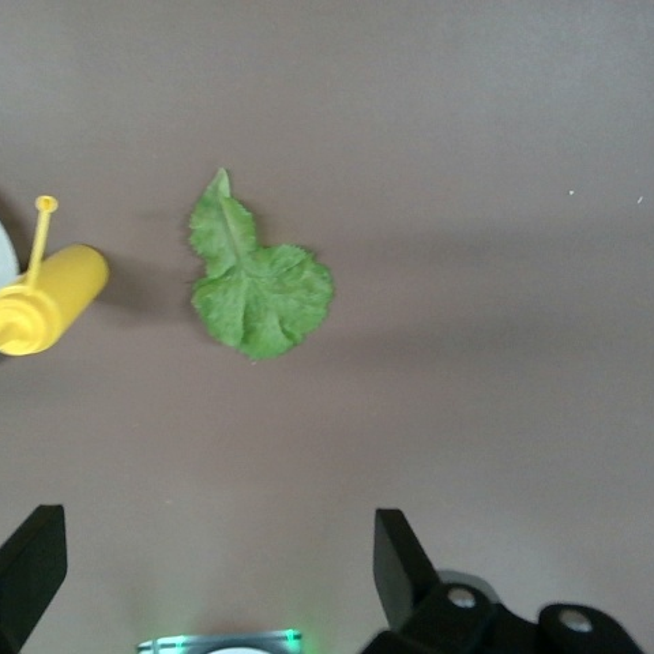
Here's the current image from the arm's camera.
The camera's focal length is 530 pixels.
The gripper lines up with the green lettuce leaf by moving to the right.
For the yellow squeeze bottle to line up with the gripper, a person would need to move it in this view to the right.
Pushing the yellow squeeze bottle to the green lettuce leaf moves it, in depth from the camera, farther
